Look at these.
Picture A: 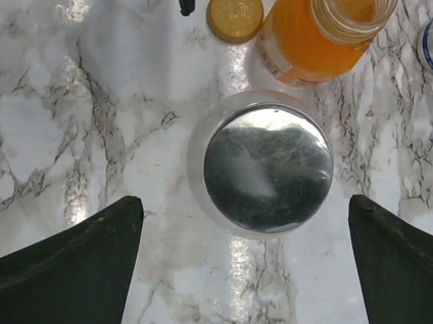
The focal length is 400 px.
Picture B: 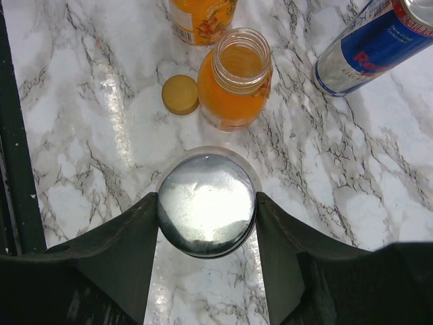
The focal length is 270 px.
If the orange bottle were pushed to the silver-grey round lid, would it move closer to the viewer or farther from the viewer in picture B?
Closer.

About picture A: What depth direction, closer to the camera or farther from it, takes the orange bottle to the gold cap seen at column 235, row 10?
Farther.

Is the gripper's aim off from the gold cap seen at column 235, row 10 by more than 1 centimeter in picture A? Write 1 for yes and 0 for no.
1

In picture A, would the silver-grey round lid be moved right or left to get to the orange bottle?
Right.

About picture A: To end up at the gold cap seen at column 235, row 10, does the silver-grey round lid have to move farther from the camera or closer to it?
Farther.

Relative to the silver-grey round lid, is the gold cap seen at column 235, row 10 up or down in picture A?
Up.

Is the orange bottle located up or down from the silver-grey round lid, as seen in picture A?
Up.

